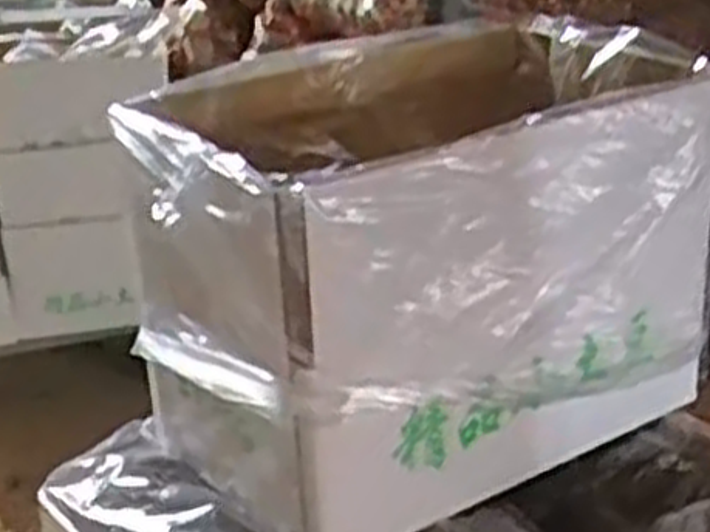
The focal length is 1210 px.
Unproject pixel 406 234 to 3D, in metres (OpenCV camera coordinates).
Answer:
(0.034, -0.021, 0.811)

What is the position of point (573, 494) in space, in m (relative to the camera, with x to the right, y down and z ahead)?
(0.187, 0.196, 1.031)

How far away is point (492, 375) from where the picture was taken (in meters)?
0.90

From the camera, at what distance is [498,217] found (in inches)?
33.71

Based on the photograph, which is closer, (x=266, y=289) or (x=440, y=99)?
(x=266, y=289)

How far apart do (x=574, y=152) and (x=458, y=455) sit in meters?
0.24

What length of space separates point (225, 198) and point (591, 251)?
30.2 cm

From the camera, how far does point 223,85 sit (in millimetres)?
1005

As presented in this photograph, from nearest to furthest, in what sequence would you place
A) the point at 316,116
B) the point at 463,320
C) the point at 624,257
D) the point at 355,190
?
the point at 355,190
the point at 463,320
the point at 624,257
the point at 316,116

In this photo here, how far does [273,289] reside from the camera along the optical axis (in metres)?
0.79

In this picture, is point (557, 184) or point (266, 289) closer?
point (266, 289)

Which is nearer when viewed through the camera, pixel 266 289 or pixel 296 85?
pixel 266 289

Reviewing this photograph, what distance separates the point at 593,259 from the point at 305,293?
26.1 centimetres

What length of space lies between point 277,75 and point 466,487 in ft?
1.25

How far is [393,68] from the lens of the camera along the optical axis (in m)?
1.06

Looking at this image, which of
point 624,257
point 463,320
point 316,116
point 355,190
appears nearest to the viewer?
point 355,190

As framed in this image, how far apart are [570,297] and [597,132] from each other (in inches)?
5.04

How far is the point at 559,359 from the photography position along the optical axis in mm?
930

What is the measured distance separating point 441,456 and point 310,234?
229 mm

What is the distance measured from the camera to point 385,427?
0.86 metres

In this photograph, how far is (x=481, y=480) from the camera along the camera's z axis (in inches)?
36.78

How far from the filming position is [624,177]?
3.049 feet

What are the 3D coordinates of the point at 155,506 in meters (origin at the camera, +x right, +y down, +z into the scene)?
(-0.151, 0.183, 0.914)
